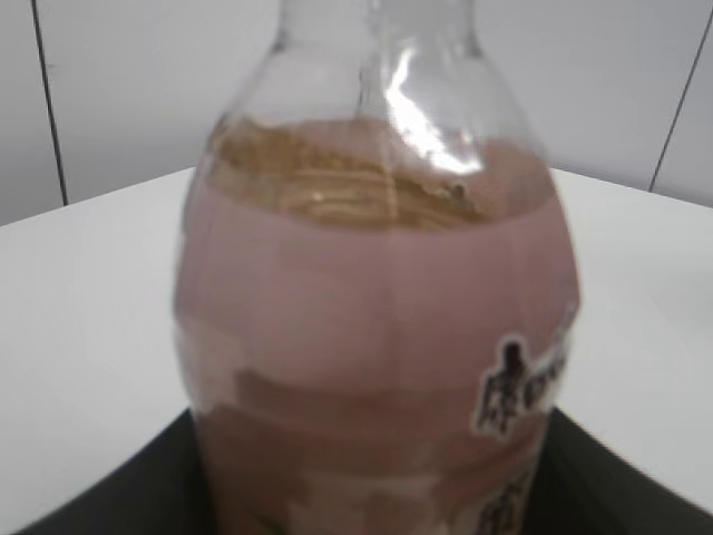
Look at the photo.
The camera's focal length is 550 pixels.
Q: What's the depth to the point at (69, 310)?
A: 264 millimeters
Q: What's the z-distance of the point at (107, 94) from the camera?
A: 448 millimeters
Q: depth from camera for the point at (55, 499)
A: 177 millimeters
Q: Tell me how far into the scene the point at (634, 433) sits, measured from the camera.
A: 230 millimeters
Q: Please tell me the depth of the point at (162, 291) as seen from the camera.
A: 285 millimeters
